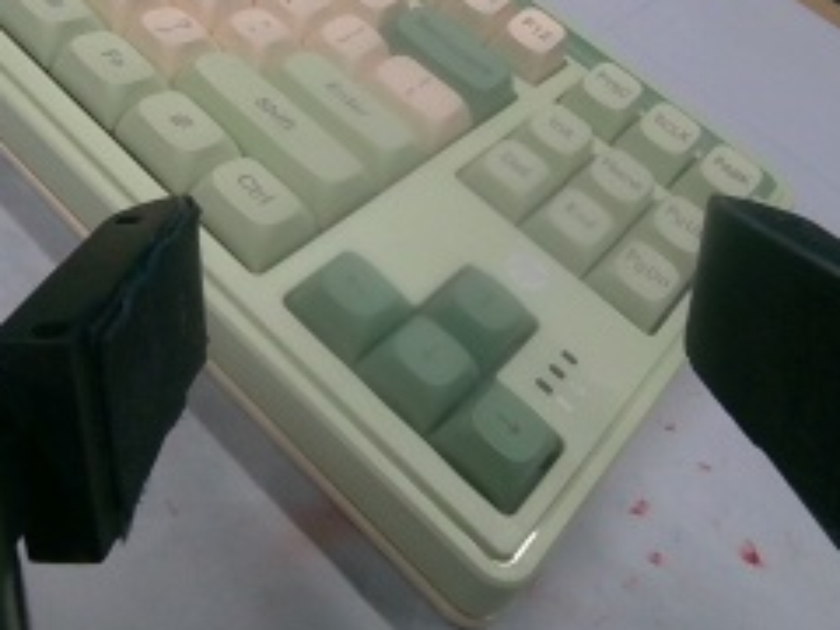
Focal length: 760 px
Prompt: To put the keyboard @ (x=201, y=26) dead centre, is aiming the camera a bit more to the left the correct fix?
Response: yes

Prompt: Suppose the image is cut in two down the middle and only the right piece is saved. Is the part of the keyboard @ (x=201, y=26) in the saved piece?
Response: no

